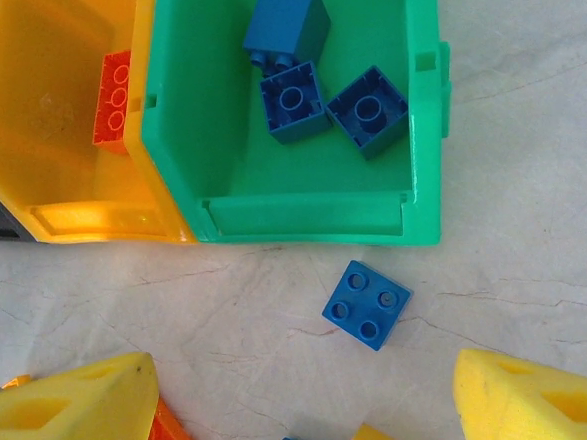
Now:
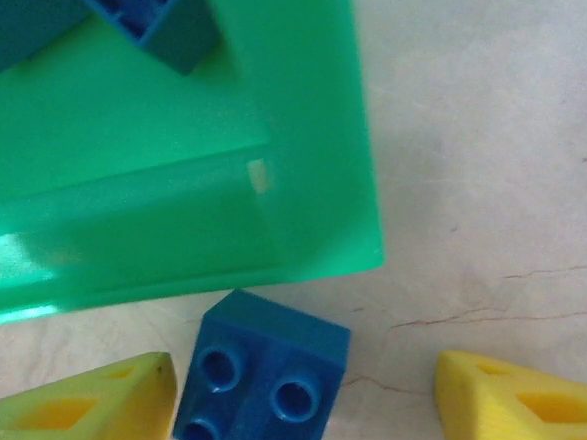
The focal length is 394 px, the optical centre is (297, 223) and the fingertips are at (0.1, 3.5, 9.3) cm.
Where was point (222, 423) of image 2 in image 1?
[350, 307]
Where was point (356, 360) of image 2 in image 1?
[417, 307]
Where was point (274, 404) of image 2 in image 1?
[379, 302]
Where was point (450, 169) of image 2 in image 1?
[479, 223]
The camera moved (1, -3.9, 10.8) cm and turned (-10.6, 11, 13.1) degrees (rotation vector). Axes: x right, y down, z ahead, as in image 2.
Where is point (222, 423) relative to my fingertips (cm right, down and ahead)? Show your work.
In image 1: (350, 307)
Lens distortion: small
Corrected for the turn = (350, 307) rotated by (10.6, -11, -13.1) degrees = (283, 228)
Shift in y = 228 - 423 = -195 px
Pixels from centre = 228 - 223 = 5 px
Depth = (focal length * move down - pixels from centre * move ahead) / shift = (394 * (-3.9) - 5 * 10.8) / (-195) = (-1536.6 - 54) / (-195) = -1590.6 / (-195) = 8.2 cm
Right of the camera = (x - centre x) * depth / focal length = (222 - 297) * 8.2 / 394 = -1.6 cm
Down from the camera = (y - centre y) * depth / focal length = (423 - 223) * 8.2 / 394 = 4.2 cm
From the fingertips = (right, down, depth) - fingertips = (-1.6, 4.2, 8.2) - (0.1, 3.5, 9.3) = (-1.7, 0.7, -1.1) cm
Would the fingertips close on that exact spot? yes
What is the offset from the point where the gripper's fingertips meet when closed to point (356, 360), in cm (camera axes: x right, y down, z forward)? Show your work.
In image 1: (417, 307)
Lens distortion: small
Corrected for the turn = (417, 307) rotated by (10.6, -11, -13.1) degrees = (344, 212)
Shift in y = 212 - 360 = -148 px
Pixels from centre = 212 - 223 = -11 px
Depth = (focal length * move down - pixels from centre * move ahead) / shift = (394 * (-3.9) - (-11) * 10.8) / (-148) = (-1536.6 - (-118.8)) / (-148) = -1417.8 / (-148) = 9.6 cm
Right of the camera = (x - centre x) * depth / focal length = (356 - 297) * 9.6 / 394 = 1.4 cm
Down from the camera = (y - centre y) * depth / focal length = (360 - 223) * 9.6 / 394 = 3.3 cm
From the fingertips = (right, down, depth) - fingertips = (1.4, 3.3, 9.6) - (0.1, 3.5, 9.3) = (1.3, -0.2, 0.3) cm
Would the fingertips close on that exact spot? yes
